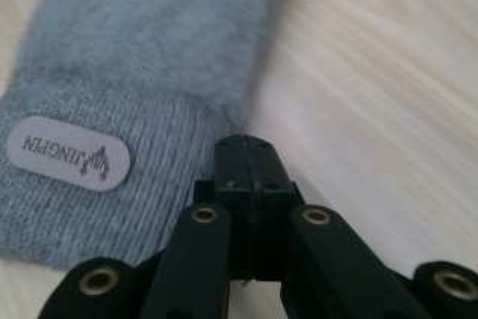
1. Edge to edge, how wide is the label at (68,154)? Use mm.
17 millimetres.
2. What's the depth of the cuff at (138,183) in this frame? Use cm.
9.4 centimetres.
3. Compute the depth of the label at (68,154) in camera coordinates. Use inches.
3.9 inches.
